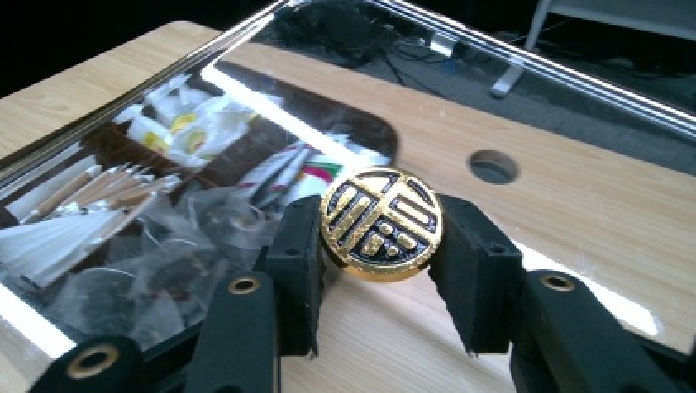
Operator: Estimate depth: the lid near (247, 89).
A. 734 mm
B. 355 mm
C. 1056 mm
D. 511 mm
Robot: B
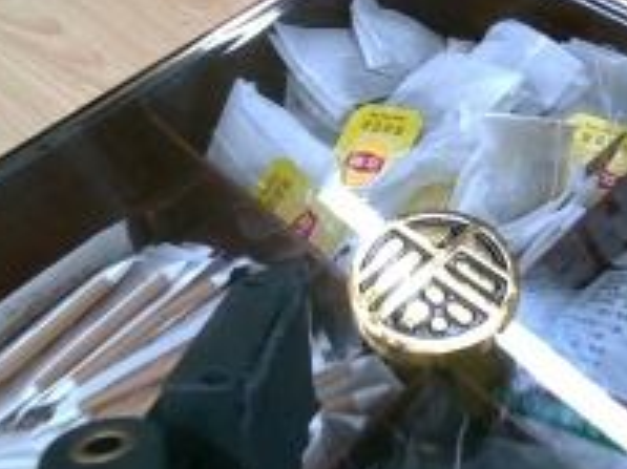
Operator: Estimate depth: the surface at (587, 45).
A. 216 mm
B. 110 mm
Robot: A
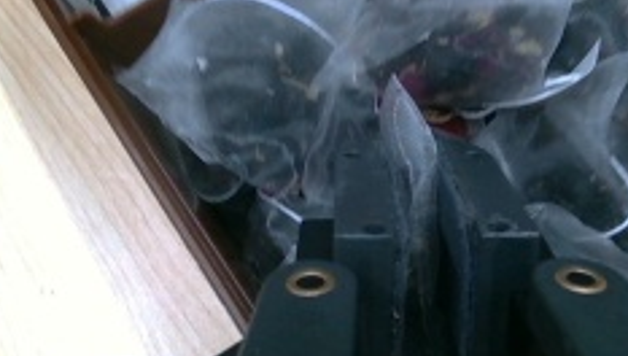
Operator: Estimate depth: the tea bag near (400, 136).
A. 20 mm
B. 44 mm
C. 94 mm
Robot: C
